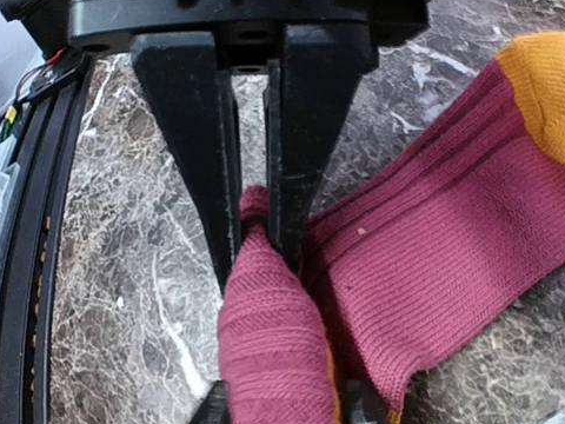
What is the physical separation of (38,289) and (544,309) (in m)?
0.220

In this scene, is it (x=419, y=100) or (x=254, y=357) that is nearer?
(x=254, y=357)

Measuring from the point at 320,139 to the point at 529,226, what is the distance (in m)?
0.074

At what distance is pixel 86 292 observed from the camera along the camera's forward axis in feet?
0.540

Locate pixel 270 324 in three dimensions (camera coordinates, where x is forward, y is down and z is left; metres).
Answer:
(0.084, 0.024, 0.003)

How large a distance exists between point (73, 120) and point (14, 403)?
0.206 m

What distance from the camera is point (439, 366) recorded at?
0.103 metres

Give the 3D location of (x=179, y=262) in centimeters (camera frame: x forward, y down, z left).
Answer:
(15.7, 2.0, 4.1)

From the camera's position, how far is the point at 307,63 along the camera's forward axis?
82 mm

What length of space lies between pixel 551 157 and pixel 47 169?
0.282 meters

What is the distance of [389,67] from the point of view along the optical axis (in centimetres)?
18.5

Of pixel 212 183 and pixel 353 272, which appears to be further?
pixel 353 272

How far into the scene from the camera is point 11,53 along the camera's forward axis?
1.776ft

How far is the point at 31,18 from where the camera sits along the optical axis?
32.4 centimetres

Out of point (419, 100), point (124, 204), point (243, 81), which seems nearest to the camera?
point (419, 100)

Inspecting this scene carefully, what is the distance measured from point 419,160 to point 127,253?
127 millimetres

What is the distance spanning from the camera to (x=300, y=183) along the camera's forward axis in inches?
3.84

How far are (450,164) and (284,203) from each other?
6.6 centimetres

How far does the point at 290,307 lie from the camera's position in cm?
8.7

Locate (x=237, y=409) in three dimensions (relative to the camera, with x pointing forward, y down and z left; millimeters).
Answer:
(75, 40, 9)

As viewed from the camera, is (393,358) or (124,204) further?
(124,204)

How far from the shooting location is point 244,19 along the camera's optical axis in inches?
3.06

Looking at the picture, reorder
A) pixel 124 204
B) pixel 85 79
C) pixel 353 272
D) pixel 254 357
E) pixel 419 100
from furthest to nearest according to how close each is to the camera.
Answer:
1. pixel 85 79
2. pixel 124 204
3. pixel 419 100
4. pixel 353 272
5. pixel 254 357
